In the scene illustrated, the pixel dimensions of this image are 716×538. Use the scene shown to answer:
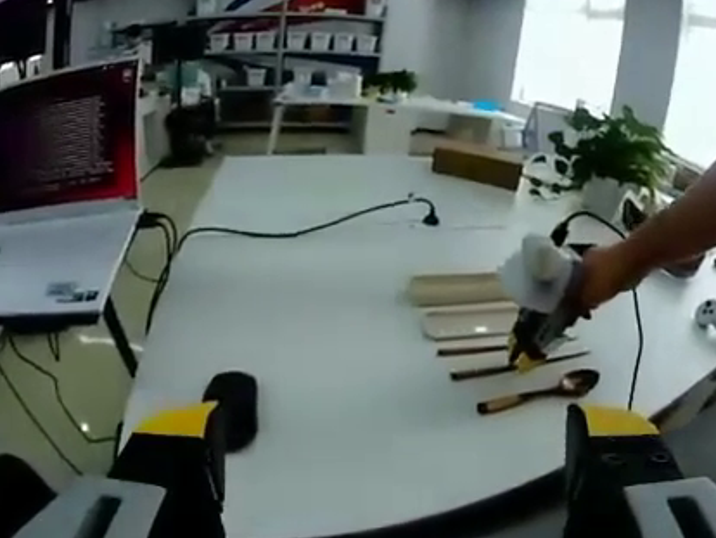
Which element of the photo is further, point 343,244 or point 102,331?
point 102,331

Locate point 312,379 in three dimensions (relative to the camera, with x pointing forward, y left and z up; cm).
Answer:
(42.4, 5.7, -13.2)

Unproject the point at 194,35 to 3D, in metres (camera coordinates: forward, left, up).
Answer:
(3.345, 2.041, 2.636)

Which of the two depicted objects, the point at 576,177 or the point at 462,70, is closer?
the point at 576,177

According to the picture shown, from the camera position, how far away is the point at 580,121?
0.95 m

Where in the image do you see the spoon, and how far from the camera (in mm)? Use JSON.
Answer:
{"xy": [538, 390], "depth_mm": 399}

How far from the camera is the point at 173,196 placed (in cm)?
307.8

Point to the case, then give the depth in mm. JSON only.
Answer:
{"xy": [460, 291], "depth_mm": 573}

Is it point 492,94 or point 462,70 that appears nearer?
point 492,94

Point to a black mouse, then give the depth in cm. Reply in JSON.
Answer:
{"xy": [232, 407], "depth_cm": 34.9}

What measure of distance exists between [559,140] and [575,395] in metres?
0.92

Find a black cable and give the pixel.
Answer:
(289,234)

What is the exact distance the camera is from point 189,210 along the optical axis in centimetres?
280.5

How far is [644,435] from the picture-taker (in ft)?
0.24

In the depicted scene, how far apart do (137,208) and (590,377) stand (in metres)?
0.71

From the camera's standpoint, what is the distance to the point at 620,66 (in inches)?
89.22

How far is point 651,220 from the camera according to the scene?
287mm

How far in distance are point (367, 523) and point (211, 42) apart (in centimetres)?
639.5

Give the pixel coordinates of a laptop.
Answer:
(56, 177)

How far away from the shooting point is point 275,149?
418.7cm

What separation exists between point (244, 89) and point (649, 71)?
5473mm

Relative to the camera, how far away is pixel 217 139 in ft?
15.39
